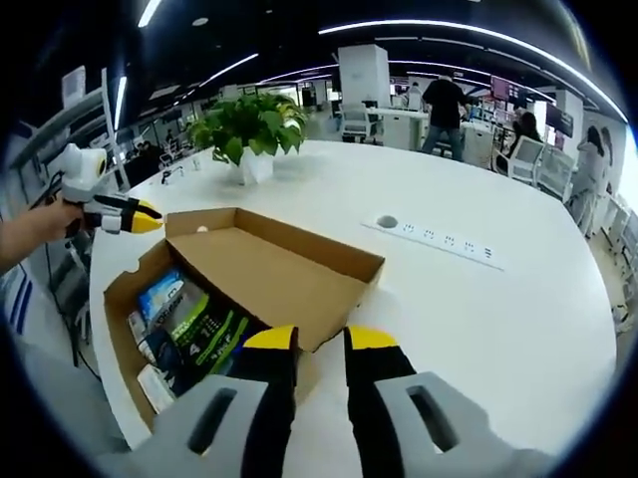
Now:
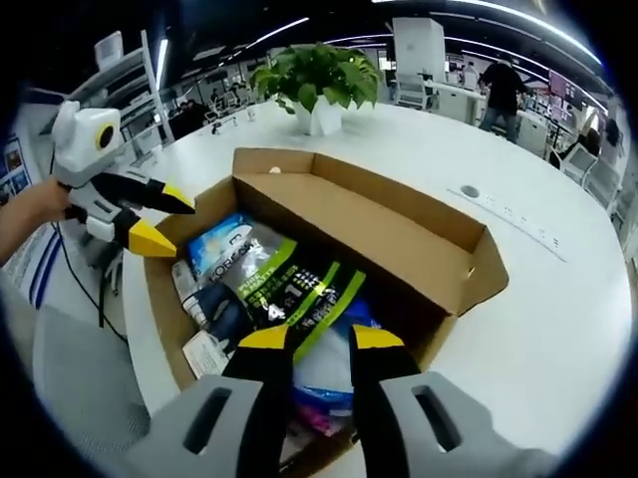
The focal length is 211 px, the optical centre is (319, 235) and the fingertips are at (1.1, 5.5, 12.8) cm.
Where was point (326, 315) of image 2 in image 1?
[224, 351]
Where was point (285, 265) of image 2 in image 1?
[202, 314]
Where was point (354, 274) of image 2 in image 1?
[241, 319]
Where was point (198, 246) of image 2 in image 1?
[147, 299]
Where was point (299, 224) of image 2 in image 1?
[207, 283]
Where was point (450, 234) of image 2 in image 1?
[350, 270]
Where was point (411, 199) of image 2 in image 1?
[314, 244]
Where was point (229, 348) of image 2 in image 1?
[168, 376]
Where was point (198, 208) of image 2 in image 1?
[142, 267]
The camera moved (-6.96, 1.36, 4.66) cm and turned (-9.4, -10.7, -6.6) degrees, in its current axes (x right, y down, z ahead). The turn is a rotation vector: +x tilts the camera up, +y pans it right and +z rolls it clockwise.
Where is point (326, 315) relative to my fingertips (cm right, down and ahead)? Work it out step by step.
Same point in image 1: (224, 351)
Lens distortion: too large to triangulate
Depth by eye ≈ 13.8 cm
Right of the camera ≈ 0.5 cm
Down from the camera ≈ 5.6 cm
Offset = (right, down, depth) - fingertips = (0.5, 5.6, 13.8) - (1.1, 5.5, 12.8) = (-0.6, 0.1, 1.0) cm
Between the fingers? maybe
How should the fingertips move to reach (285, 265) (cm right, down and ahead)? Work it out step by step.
Same point in image 1: (202, 314)
Lens distortion: too large to triangulate
Depth by eye ≈ 18.7 cm
Right of the camera = (x - centre x) · depth / focal length = (285 - 319) · 18.7 / 211 = -3.0 cm
Down from the camera = (y - centre y) · depth / focal length = (265 - 235) · 18.7 / 211 = 2.7 cm
Offset = (right, down, depth) - fingertips = (-3.0, 2.7, 18.7) - (1.1, 5.5, 12.8) = (-4.1, -2.8, 5.9) cm
Between the fingers? no
